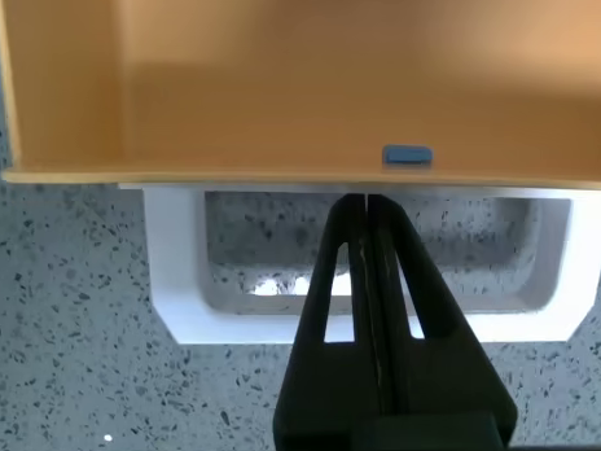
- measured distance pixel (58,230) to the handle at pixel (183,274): 0.054 metres.
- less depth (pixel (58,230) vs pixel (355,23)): Pixel (355,23).
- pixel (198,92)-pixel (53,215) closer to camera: Pixel (198,92).
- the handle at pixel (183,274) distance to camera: 0.158 metres.
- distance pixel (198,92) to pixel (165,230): 0.050 metres.
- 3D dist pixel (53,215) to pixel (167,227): 0.050 metres.
